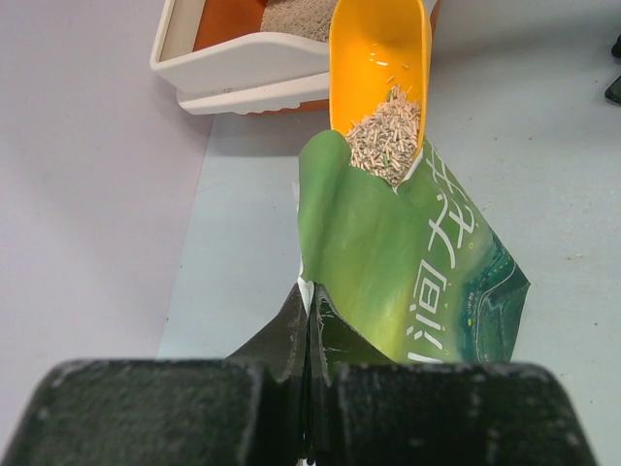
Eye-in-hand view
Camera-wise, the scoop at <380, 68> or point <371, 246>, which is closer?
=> point <371, 246>
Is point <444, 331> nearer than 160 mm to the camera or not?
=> no
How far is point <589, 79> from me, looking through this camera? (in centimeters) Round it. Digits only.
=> 35
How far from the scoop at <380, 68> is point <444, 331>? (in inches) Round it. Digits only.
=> 6
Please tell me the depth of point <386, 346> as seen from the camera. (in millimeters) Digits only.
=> 178
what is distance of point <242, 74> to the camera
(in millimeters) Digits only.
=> 450
